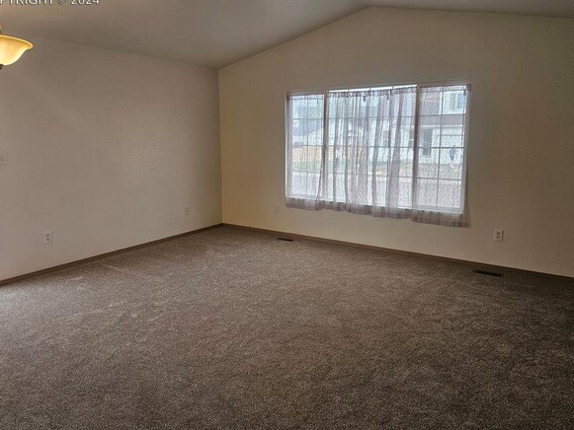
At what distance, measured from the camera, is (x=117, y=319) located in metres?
3.06

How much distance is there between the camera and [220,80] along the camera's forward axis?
5.81 meters

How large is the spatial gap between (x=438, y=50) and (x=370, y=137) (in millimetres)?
1113

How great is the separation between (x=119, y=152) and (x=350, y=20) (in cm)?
301

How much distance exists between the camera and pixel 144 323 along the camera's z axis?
2981 millimetres

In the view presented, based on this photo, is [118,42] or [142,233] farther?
[142,233]

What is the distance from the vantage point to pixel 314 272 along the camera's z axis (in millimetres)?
4063

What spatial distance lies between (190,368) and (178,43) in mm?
3571

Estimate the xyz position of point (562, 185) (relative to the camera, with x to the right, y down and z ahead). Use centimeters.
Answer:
(251, -27, 369)

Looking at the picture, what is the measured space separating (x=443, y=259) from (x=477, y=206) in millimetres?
682

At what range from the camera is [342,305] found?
10.8 ft

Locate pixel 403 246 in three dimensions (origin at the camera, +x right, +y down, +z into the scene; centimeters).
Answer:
(133, 35, 466)

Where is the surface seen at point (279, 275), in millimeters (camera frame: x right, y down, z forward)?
(-75, 584, 3976)

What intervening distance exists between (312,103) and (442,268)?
2461mm

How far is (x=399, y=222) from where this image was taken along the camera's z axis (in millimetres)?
4648

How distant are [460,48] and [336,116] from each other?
1.49m

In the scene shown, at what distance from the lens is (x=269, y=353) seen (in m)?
2.56

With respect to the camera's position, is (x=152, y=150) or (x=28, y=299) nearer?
(x=28, y=299)

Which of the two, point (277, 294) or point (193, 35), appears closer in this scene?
point (277, 294)

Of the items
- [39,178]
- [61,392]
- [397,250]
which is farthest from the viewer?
[397,250]

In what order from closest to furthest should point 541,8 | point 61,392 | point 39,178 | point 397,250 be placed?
point 61,392, point 541,8, point 39,178, point 397,250

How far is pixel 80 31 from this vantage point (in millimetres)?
3790

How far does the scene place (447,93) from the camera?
4130 millimetres
